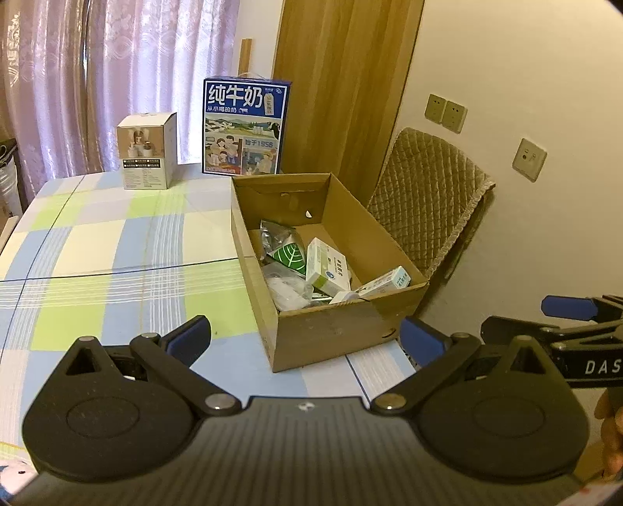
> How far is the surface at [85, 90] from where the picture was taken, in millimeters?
about 994 millimeters
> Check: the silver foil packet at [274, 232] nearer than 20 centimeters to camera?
no
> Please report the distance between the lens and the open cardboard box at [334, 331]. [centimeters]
about 34.3 centimeters
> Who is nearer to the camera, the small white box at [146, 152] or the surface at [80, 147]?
the small white box at [146, 152]
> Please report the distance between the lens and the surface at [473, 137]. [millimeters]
about 685 millimeters
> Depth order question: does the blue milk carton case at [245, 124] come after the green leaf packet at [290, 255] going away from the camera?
yes
